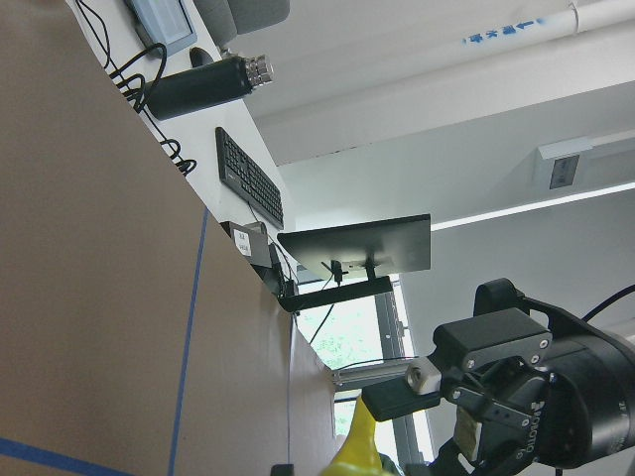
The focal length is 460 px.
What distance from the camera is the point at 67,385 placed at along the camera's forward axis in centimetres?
38.7

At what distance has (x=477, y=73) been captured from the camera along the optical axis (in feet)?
7.550

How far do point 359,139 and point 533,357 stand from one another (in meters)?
2.148

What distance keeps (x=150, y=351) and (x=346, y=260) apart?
0.683 m

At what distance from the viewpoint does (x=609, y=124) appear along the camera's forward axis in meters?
2.298

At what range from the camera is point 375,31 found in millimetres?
2478

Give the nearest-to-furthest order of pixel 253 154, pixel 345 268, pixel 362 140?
pixel 345 268 < pixel 253 154 < pixel 362 140

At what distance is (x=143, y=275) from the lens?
1.721 feet

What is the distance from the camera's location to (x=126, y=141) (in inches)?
21.40

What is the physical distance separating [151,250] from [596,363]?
0.462 metres

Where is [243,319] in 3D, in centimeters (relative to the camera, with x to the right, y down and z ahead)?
(-12.5, 13.6, 78.1)

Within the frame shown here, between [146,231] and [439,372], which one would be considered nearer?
[439,372]

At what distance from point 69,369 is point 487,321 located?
13.41 inches

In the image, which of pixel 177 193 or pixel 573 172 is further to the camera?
pixel 573 172

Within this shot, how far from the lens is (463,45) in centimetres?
229.7

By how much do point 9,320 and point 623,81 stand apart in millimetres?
2529

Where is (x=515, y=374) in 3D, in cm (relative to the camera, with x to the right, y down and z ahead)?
(11.5, 7.8, 26.7)

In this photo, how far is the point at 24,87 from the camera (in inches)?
15.86

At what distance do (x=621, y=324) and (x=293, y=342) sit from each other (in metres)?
0.790

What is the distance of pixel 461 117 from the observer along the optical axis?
7.326 ft

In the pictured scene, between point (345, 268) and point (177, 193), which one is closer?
point (177, 193)

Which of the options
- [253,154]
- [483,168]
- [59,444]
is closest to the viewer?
[59,444]

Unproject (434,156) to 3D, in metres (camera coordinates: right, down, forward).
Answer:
(0.607, -0.437, 2.400)
